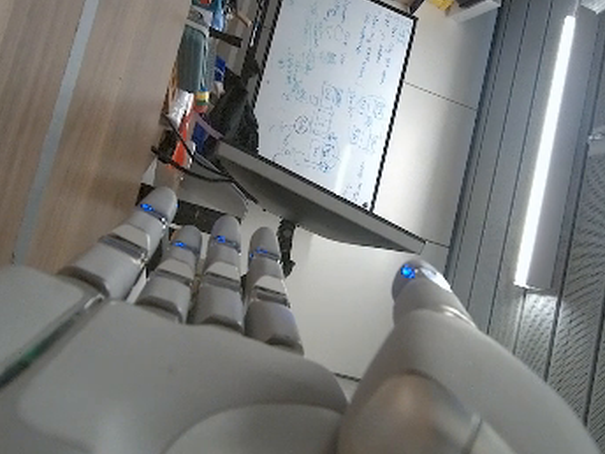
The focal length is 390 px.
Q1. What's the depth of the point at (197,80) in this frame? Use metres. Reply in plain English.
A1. The z-distance from the camera to the point at (197,80) is 0.66 m.

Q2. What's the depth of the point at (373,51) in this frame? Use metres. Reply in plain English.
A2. The z-distance from the camera to the point at (373,51) is 2.13 m.

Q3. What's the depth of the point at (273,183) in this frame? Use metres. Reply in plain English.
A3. The z-distance from the camera to the point at (273,183) is 0.61 m.

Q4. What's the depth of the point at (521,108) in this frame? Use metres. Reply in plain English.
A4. The z-distance from the camera to the point at (521,108) is 2.21 m.

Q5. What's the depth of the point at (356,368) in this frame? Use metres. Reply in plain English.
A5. The z-distance from the camera to the point at (356,368) is 2.34 m.

